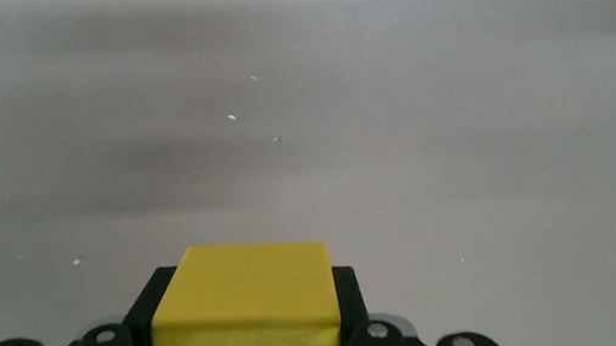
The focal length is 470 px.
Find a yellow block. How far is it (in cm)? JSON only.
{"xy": [246, 324], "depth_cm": 12.2}
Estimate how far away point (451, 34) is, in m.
0.341
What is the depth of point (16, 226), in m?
0.366
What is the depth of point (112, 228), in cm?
37.0
